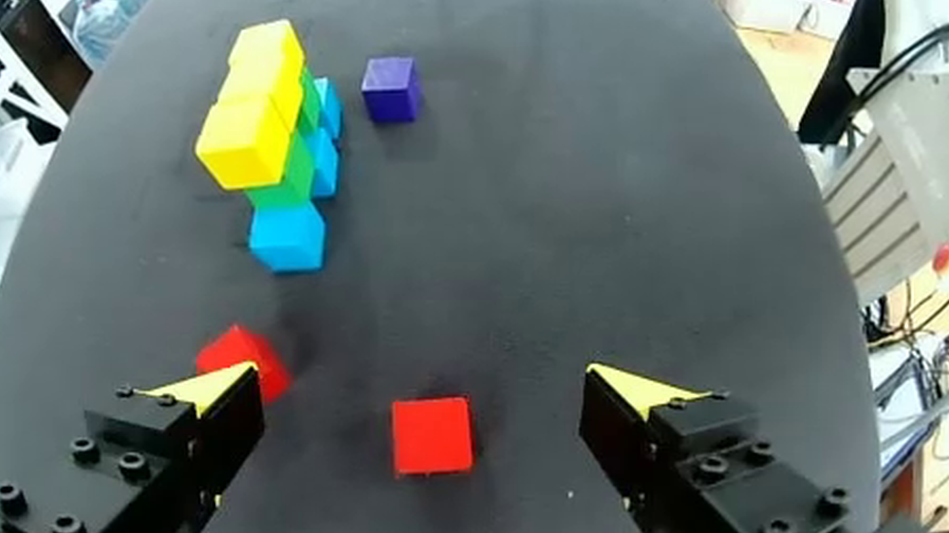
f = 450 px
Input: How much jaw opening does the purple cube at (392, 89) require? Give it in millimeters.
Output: I'd say 36 millimeters.
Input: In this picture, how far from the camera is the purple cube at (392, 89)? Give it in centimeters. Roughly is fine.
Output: It's 27 centimeters away.
